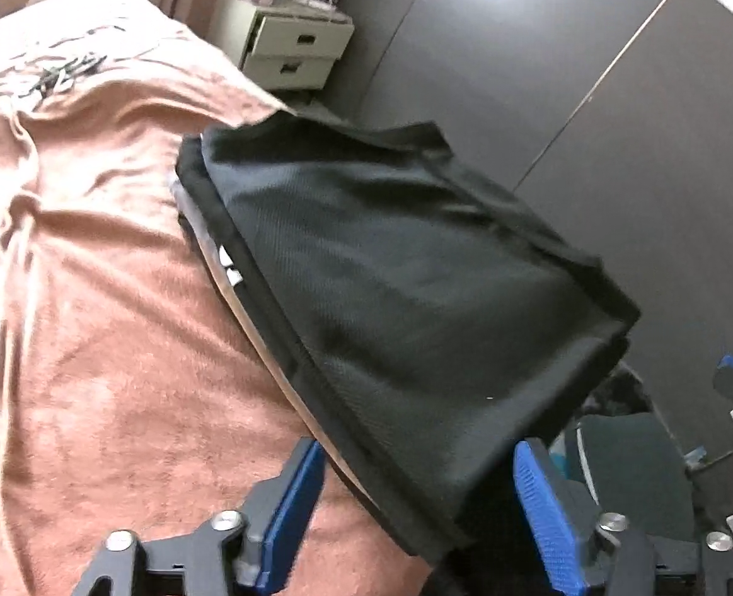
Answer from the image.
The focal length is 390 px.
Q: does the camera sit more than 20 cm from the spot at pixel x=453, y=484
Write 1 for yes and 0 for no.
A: 0
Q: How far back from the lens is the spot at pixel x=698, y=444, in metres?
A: 0.869 m.
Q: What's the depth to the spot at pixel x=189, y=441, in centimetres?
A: 20.9 cm.
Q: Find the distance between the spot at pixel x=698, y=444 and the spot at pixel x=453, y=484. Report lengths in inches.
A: 52.9 in.
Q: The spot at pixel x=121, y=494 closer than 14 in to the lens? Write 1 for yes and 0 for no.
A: 1
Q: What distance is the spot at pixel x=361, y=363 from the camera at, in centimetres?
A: 18.4 cm.
